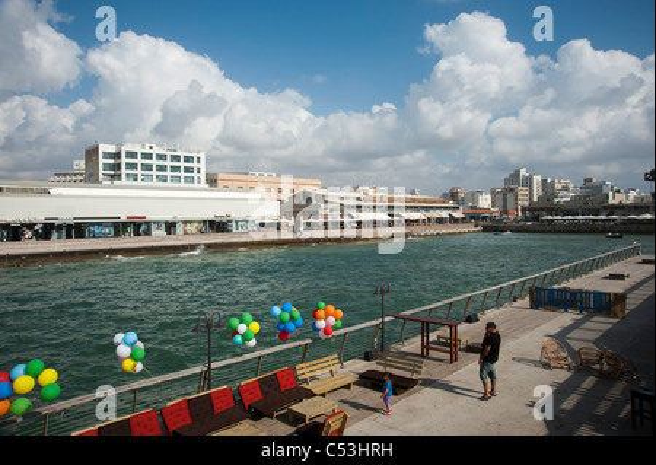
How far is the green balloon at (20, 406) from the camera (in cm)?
632.8
